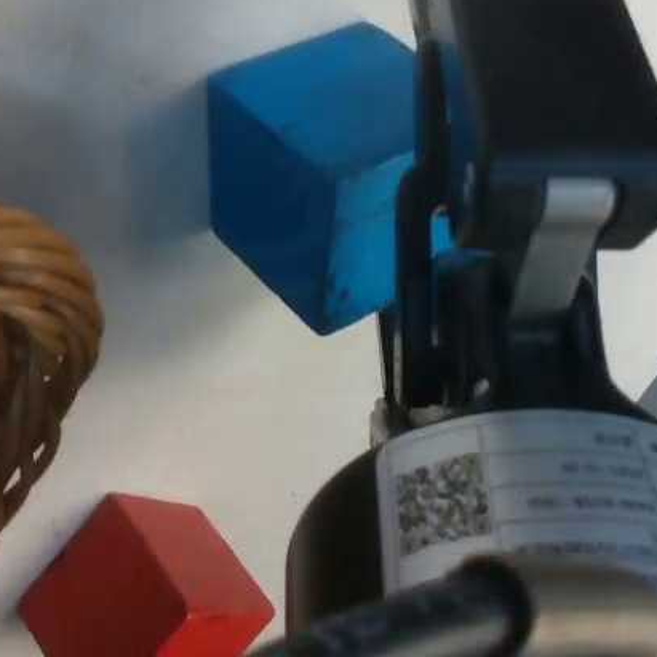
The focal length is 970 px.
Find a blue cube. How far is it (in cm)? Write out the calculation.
Location: (312, 117)
Opposite edges: (310, 40), (310, 326)
Apparent size = 326 − 40 = 286 px
True size ≈ 7.0 cm
Distance from the camera = focal length × true size / apparent size = 970 × 7.0 / 286 = 23.7 cm
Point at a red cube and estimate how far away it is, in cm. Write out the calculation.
Location: (144, 584)
Opposite edges: (42, 575), (248, 575)
Apparent size = 248 − 42 = 206 px
True size ≈ 6.7 cm
Distance from the camera = focal length × true size / apparent size = 970 × 6.7 / 206 = 31.5 cm
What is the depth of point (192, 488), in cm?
33.8
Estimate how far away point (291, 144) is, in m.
0.212
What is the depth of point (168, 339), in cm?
28.0
